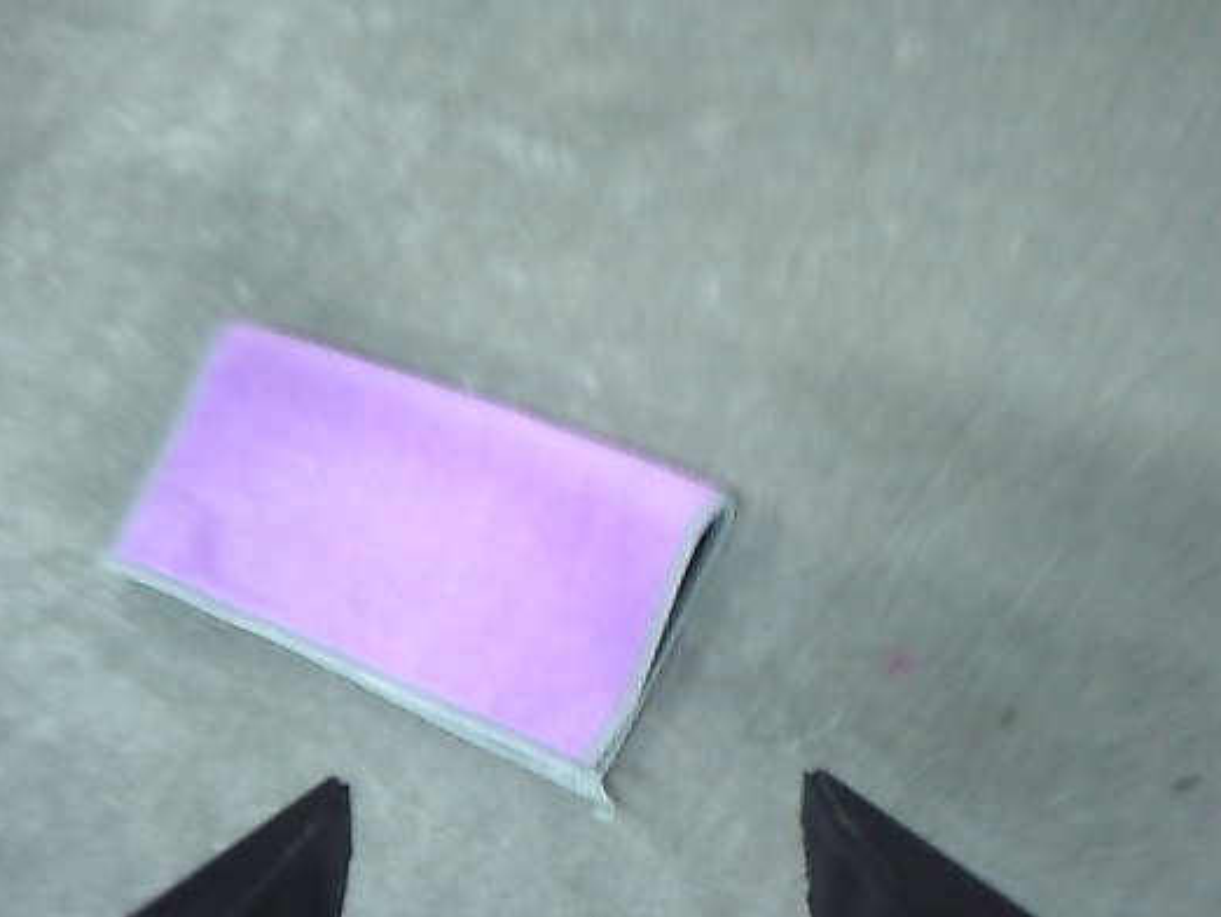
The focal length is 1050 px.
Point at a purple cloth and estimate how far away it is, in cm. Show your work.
Pixel: (476, 560)
Opposite edges: (352, 675), (483, 401)
Size in pixels = √((483 − 352)² + (675 − 401)²) = 304 px
Actual size ≈ 11.7 cm
Distance = focal length × actual size / size in pixels = 1050 × 11.7 / 304 = 40.4 cm
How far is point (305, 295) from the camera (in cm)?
46.7
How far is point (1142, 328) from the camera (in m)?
0.374
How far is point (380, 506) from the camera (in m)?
0.413
